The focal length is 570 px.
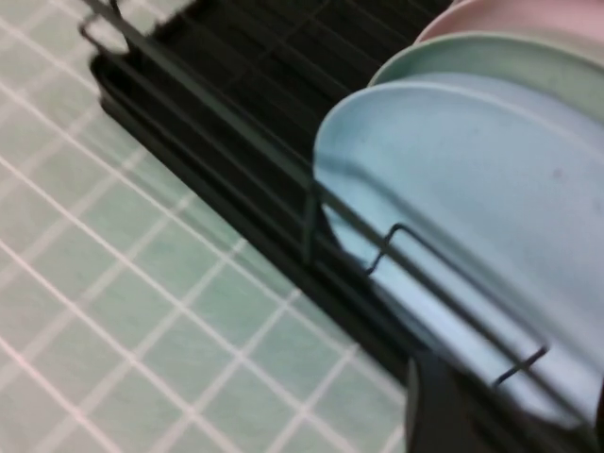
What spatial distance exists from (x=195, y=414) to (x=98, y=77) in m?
0.245

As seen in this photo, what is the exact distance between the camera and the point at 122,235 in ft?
1.263

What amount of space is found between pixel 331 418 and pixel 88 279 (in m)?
0.178

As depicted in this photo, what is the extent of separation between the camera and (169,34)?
44.7 cm

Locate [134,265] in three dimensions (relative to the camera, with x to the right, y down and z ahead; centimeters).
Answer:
(-10.5, 2.2, 37.6)

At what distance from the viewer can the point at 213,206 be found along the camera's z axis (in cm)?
39.0

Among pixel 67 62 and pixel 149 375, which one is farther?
pixel 67 62

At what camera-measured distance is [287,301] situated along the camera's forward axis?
37.0 centimetres

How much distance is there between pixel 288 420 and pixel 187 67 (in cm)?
26.8

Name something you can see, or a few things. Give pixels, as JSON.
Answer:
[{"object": "pink plate", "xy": [528, 14]}, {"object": "mint-green plate", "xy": [491, 57]}]

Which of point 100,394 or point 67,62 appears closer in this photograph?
point 100,394

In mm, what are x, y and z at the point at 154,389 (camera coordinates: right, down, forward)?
(-84, 94, 346)

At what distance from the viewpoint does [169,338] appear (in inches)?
14.09

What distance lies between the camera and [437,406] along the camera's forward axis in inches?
3.48

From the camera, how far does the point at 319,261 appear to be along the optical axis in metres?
0.359

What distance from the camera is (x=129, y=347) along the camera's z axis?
0.355 m

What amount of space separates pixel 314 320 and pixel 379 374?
0.052 meters
